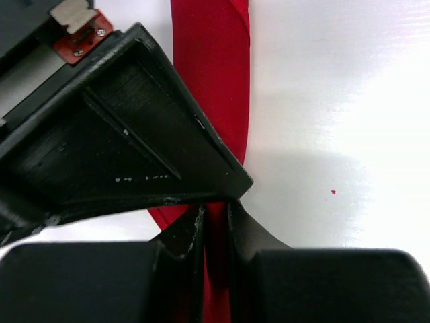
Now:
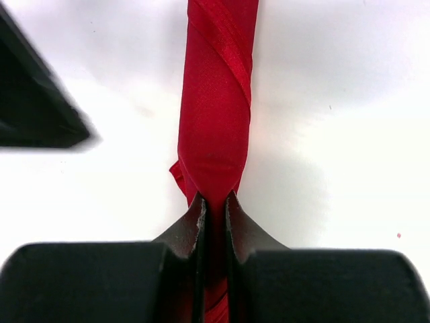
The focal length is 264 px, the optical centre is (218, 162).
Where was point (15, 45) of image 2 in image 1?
moved
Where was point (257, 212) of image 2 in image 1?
hidden
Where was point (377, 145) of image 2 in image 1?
[295, 109]
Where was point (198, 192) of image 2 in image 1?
moved
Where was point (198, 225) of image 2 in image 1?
on the gripper
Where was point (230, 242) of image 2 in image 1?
on the gripper
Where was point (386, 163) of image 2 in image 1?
[308, 125]
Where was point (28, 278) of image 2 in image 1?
on the gripper
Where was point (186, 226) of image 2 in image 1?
on the gripper
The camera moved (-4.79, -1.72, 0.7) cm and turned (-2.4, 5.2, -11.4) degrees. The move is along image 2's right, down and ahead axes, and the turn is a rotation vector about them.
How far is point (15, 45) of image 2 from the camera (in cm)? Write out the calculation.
Match in image 1: it moved, so can't triangulate
Depth by eye ≈ 8.5 cm
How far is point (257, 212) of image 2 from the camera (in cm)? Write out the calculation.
Match in image 1: hidden, so can't triangulate
Depth by eye ≈ 15.3 cm
